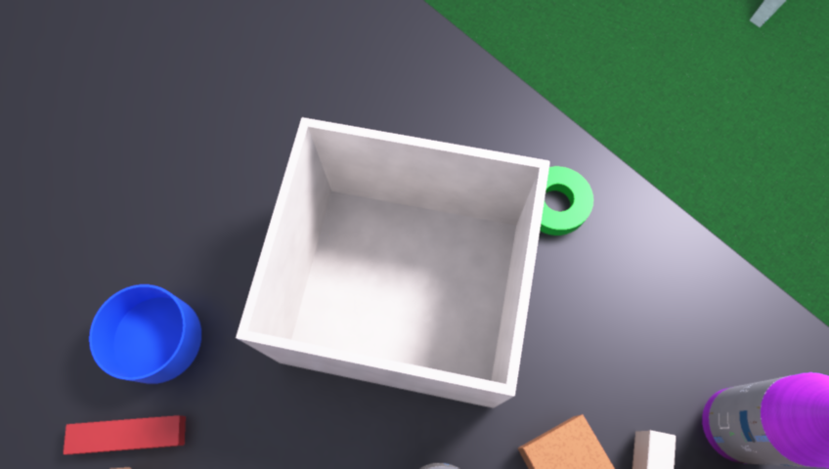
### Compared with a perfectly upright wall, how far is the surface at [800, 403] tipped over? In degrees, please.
31 deg.

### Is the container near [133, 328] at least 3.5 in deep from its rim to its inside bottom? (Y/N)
N.

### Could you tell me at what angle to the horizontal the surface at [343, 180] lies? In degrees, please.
90 deg.

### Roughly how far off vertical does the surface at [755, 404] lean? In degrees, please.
0 deg.

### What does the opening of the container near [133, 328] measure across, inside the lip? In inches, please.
3.3 in.

